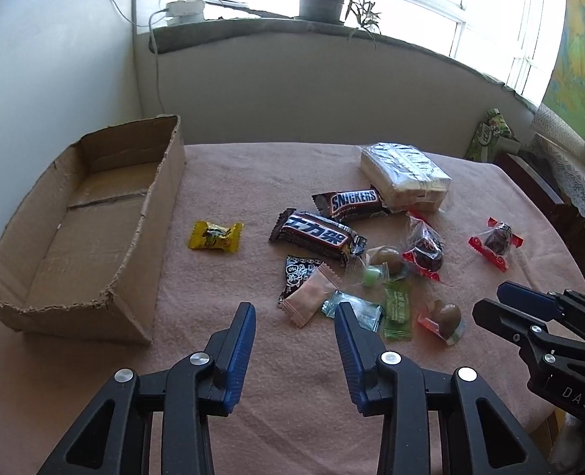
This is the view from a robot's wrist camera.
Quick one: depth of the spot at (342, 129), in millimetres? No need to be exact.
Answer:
749 mm
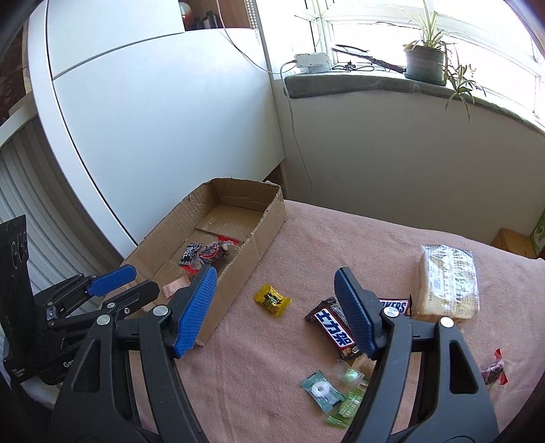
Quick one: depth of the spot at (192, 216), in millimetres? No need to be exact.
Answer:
379 mm
